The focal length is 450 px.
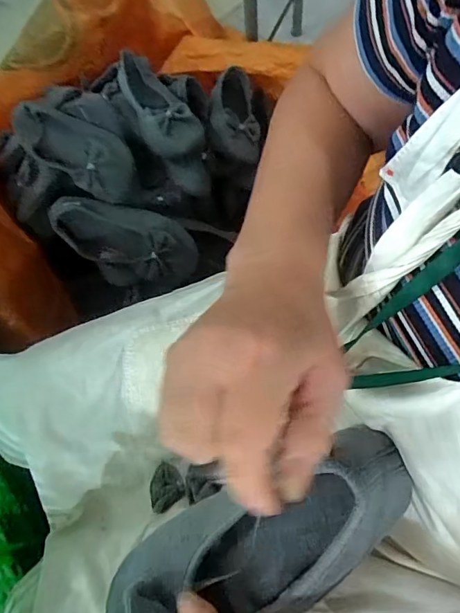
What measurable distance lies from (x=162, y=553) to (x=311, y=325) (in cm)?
22.9

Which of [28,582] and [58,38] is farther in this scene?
[58,38]

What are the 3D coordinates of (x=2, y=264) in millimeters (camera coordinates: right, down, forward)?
(-350, -64, 687)

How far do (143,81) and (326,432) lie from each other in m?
0.796

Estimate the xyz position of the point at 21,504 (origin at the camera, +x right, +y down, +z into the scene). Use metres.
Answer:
(-0.259, 0.246, 0.555)

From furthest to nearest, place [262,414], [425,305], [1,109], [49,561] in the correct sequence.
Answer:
[1,109] > [49,561] > [425,305] > [262,414]

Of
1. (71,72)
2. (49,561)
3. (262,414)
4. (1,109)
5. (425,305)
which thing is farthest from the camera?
(71,72)

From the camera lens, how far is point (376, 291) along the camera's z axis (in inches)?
9.69

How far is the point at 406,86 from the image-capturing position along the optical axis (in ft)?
0.848

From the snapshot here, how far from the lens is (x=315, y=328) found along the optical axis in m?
0.212

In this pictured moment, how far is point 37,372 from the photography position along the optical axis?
0.423 m

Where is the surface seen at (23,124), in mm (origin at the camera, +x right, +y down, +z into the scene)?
(-331, -292, 719)

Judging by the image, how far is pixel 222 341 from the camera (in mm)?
191

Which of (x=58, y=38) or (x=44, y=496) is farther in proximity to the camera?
(x=58, y=38)

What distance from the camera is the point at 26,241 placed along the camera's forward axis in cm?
73.2

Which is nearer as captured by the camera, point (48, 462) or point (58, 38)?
point (48, 462)

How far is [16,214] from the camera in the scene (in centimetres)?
76.6

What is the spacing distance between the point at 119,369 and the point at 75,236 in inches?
15.30

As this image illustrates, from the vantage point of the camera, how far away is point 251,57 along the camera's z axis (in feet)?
2.877

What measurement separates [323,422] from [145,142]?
64.9cm

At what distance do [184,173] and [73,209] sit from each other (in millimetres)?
205

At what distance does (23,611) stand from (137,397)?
20.6 cm

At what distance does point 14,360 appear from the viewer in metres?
0.442
